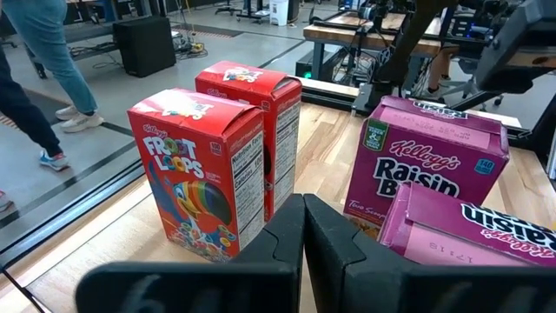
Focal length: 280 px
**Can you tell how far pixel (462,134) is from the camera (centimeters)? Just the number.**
15.3

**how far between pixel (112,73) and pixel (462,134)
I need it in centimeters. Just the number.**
393.7

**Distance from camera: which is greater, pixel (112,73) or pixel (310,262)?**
pixel (112,73)

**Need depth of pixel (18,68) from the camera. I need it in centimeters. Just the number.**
336.7

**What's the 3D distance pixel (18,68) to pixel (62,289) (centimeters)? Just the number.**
451.9

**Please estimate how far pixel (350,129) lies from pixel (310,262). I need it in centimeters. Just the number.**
64.6

